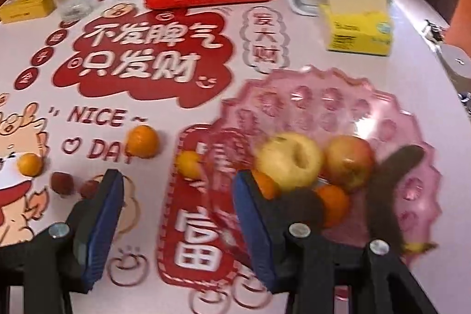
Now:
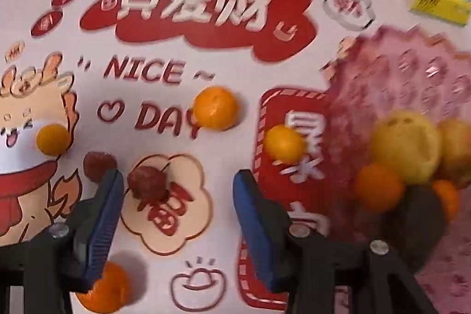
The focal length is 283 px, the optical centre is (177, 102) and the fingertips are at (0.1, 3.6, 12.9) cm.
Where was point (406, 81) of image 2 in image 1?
[300, 110]
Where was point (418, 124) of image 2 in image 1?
[293, 141]
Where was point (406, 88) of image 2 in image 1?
[300, 115]
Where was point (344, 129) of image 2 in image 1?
[238, 152]
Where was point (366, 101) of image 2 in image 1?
[258, 128]
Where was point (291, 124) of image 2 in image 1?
[202, 151]
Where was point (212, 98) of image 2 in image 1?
[138, 133]
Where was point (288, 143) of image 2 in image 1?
[196, 164]
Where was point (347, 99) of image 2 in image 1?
[239, 129]
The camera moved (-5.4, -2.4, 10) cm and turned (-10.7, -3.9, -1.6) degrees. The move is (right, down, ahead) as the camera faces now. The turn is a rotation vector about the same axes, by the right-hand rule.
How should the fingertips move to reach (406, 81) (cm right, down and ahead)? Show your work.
Match in image 1: (300, 110)
Lens distortion: too large to triangulate
Depth: about 21.8 cm
Right of the camera: about 23.3 cm
Down from the camera: about -2.1 cm
From the fingertips = (right, down, depth) - fingertips = (23.3, -2.1, 21.8) - (0.1, 3.6, 12.9) = (23.2, -5.7, 8.9) cm
Would closing now pinch that exact spot? no
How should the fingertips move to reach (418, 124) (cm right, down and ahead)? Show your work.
Match in image 1: (293, 141)
Lens distortion: too large to triangulate
Depth: about 16.1 cm
Right of the camera: about 18.9 cm
Down from the camera: about 1.7 cm
From the fingertips = (right, down, depth) - fingertips = (18.9, 1.7, 16.1) - (0.1, 3.6, 12.9) = (18.8, -1.9, 3.2) cm
Would closing now pinch that exact spot? no
